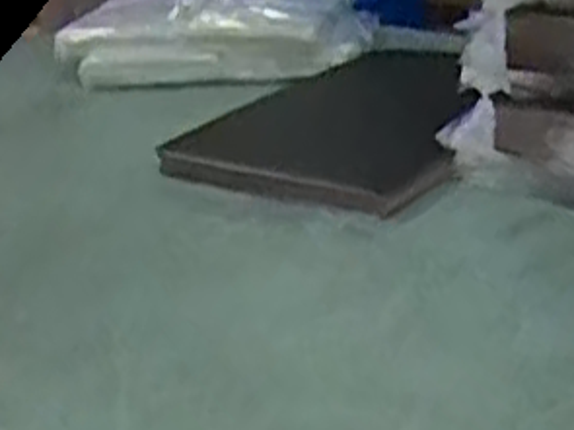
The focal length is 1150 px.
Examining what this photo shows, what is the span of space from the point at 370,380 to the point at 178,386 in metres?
0.121

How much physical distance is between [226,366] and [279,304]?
89mm

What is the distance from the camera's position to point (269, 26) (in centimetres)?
138.9

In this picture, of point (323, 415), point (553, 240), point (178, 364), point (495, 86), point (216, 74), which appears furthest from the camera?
point (216, 74)

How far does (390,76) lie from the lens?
1318mm

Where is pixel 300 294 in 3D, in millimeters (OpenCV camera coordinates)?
(10, 58, 829)

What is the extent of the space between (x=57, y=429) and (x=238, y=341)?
5.49 inches

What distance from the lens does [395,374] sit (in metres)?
0.718

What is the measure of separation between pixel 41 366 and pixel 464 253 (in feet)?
1.018

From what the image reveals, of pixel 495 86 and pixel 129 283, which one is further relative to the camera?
pixel 495 86

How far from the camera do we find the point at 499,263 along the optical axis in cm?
82.6

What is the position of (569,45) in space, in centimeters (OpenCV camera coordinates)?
(22.1, -13.3, 88.7)

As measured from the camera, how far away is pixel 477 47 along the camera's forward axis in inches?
40.27

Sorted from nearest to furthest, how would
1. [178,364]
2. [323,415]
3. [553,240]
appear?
[323,415] < [178,364] < [553,240]

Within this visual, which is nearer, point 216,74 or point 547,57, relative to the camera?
point 547,57

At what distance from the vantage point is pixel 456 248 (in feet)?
2.804

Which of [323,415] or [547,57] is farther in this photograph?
[547,57]

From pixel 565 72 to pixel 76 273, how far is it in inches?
16.48

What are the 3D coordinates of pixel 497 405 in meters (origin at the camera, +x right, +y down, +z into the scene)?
(0.126, 0.115, 0.680)

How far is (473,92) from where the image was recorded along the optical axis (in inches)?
41.02

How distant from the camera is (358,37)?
1.457m

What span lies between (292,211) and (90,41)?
1.739 feet

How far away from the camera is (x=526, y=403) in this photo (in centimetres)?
68.2
